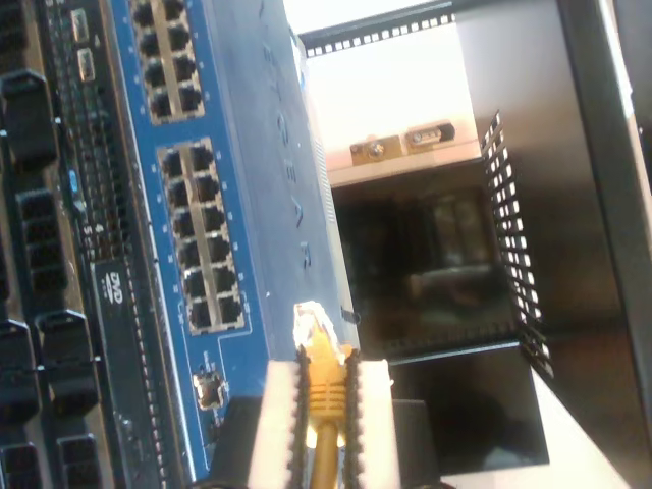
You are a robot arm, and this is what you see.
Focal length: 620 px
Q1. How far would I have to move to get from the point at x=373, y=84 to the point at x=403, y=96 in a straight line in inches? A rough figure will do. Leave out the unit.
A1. 2

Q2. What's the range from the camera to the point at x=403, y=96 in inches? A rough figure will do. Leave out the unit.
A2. 36

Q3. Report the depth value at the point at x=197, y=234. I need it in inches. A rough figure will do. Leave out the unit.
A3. 11

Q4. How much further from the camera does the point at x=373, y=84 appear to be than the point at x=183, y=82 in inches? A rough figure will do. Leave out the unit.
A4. 25

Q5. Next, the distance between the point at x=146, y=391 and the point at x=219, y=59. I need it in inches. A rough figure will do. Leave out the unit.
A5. 6

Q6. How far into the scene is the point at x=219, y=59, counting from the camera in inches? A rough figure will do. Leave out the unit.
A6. 11

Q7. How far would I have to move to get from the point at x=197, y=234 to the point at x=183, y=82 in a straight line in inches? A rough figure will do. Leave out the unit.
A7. 3

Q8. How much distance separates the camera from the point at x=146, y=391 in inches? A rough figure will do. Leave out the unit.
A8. 11

